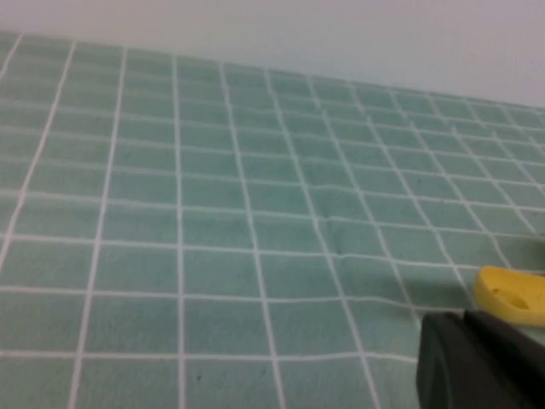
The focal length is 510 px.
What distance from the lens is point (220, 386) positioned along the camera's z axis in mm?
254

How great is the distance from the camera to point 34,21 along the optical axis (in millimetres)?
504

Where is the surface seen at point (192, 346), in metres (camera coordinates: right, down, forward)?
(-0.040, 0.070, 0.268)

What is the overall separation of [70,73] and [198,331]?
302mm

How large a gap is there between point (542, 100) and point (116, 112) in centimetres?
51.0

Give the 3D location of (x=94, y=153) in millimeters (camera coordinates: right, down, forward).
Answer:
(-129, -43, 380)

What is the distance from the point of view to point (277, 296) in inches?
12.09

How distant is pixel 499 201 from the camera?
0.451m

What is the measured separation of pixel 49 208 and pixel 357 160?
10.03 inches

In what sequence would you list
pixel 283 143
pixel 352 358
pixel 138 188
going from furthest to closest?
pixel 283 143, pixel 138 188, pixel 352 358

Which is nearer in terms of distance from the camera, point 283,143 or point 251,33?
point 283,143

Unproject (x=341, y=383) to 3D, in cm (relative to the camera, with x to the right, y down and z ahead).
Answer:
(3.7, 9.0, 26.9)

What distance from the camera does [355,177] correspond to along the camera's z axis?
1.414ft

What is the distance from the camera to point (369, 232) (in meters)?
0.375

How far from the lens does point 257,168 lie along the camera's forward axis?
0.411 m

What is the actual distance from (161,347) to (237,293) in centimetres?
5.7

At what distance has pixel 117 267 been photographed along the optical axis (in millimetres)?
299

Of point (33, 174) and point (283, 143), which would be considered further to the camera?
point (283, 143)

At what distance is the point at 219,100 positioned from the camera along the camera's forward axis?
487mm

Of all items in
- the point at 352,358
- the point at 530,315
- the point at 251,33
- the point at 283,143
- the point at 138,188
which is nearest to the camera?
the point at 352,358

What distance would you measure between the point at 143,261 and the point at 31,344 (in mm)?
78

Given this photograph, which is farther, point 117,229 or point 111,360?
point 117,229

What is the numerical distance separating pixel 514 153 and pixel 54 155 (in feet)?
1.429
